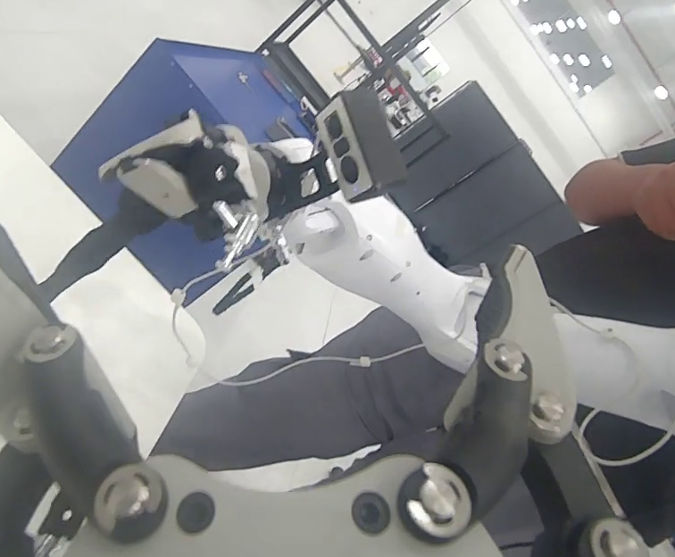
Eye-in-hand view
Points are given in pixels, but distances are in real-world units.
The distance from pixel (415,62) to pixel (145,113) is 5.92 m.
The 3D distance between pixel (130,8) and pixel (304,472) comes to 2.88 m.
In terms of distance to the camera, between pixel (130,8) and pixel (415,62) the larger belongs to pixel (415,62).
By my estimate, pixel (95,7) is 2.12 m from the camera.
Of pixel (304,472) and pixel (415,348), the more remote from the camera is pixel (304,472).
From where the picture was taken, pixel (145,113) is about 0.70 m away.
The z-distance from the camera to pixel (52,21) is 1.74 m.
